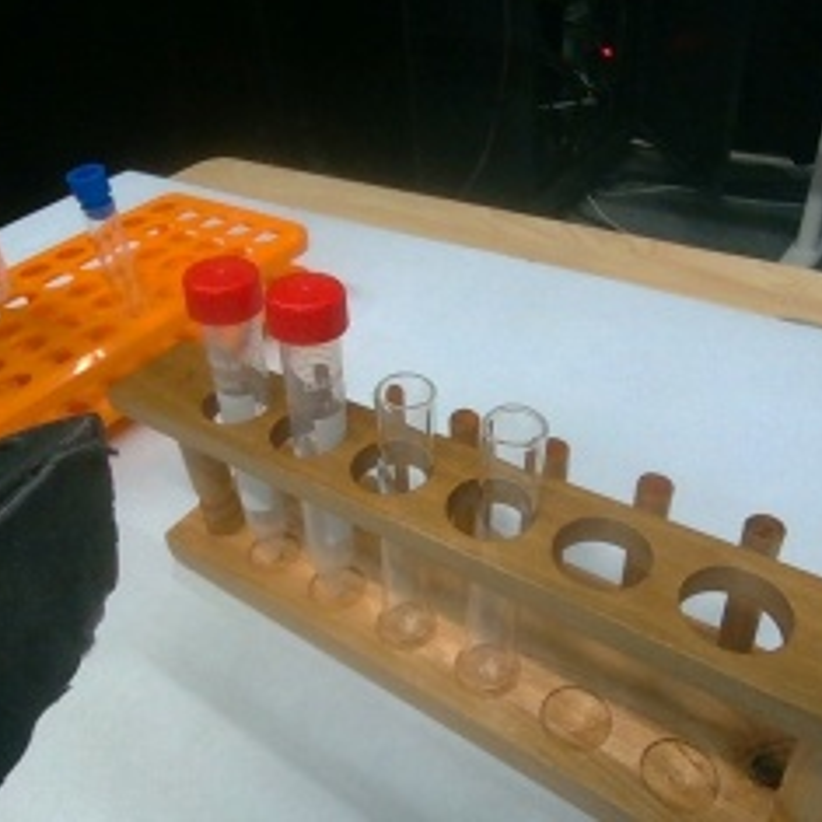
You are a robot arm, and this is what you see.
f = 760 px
The estimated width of the red cap at pixel column 306, row 295 is 1.9 cm.
